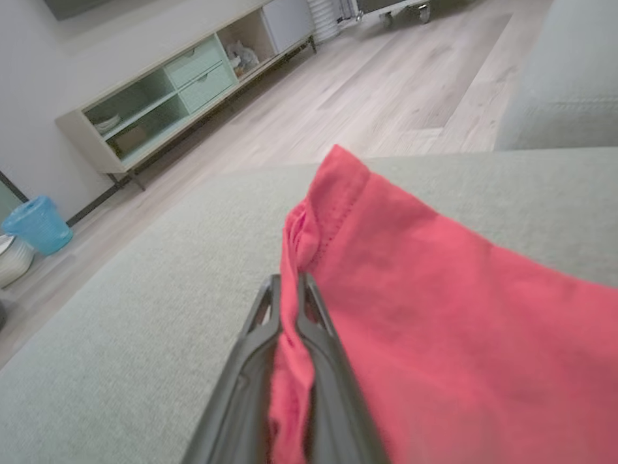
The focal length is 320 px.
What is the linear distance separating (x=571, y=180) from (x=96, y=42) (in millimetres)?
2378

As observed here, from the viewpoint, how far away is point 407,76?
161.7 cm

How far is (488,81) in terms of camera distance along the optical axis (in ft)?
4.174

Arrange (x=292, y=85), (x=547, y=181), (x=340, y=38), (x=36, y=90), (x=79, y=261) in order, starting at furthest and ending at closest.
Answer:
(x=340, y=38) > (x=292, y=85) > (x=36, y=90) > (x=79, y=261) > (x=547, y=181)

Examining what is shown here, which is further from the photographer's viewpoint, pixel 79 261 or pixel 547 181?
pixel 79 261

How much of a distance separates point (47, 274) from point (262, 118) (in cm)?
144.1

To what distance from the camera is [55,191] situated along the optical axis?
1.726 metres

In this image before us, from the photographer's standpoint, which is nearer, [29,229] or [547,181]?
[547,181]

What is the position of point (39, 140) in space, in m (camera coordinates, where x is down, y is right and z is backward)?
(-0.504, -1.463, -1.653)

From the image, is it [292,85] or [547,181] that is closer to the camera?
[547,181]

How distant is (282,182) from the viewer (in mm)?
405

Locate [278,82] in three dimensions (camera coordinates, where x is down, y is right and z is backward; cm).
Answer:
(-114.3, -23.5, -255.0)

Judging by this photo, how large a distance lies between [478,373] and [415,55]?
201.7cm

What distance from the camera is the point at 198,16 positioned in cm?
231.0

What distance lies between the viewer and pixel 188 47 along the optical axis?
1.884 metres

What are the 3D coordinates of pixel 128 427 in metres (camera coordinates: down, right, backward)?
(0.132, -0.122, -0.197)

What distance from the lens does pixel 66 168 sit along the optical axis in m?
1.759

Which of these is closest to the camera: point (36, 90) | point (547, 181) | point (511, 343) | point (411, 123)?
point (511, 343)

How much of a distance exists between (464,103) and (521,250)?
3.883ft

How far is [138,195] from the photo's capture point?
180.3cm

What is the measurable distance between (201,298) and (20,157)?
6.583ft

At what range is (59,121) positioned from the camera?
5.454 ft

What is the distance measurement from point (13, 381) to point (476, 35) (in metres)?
2.127
